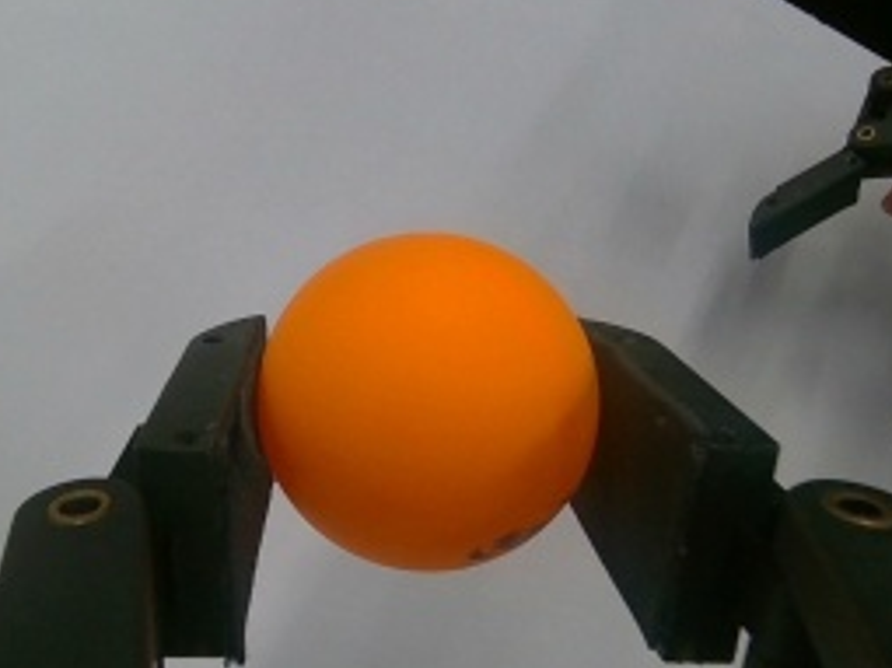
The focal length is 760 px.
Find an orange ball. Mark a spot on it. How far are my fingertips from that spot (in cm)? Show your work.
Where the fingertips would meet: pixel (407, 384), depth ≈ 11.2 cm
Orange ball: pixel (428, 368), depth ≈ 8.4 cm
Ahead = object depth - fingertip depth = 8.4 - 11.2 = -2.8 cm
Right of the fingertips ≈ 0.0 cm
Down from the fingertips ≈ -0.2 cm
Total distance = √(ahead² + right² + down²) = √((-2.8)² + 0.0² + (-0.2)²) = 2.8 cm
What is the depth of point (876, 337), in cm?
31.4
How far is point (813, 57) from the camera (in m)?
0.38
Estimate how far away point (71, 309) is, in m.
0.24
